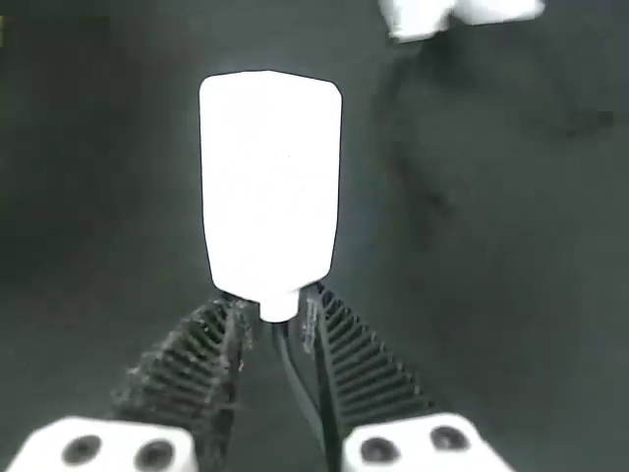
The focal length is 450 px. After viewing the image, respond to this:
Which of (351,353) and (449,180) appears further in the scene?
(449,180)

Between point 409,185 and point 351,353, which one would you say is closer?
point 351,353

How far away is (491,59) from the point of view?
0.282 m

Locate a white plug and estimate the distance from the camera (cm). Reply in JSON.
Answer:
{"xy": [270, 177], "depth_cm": 10.7}

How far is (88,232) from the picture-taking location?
250 millimetres

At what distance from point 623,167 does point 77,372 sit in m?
0.379

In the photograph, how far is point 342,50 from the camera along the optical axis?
0.865 ft

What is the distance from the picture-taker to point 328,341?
104 mm

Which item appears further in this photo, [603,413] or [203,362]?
[603,413]

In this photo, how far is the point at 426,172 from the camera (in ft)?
0.931

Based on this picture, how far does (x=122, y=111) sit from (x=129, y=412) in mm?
200

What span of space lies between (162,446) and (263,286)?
0.165 feet

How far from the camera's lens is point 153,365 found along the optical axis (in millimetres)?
94

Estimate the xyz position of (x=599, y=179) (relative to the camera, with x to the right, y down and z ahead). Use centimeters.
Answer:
(20.0, -3.5, 30.9)

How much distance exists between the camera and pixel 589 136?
30.3 centimetres

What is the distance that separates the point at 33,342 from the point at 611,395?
0.398 metres

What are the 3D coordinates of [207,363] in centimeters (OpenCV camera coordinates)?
(-2.2, 2.9, 9.7)

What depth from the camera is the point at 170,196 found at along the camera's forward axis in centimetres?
25.5
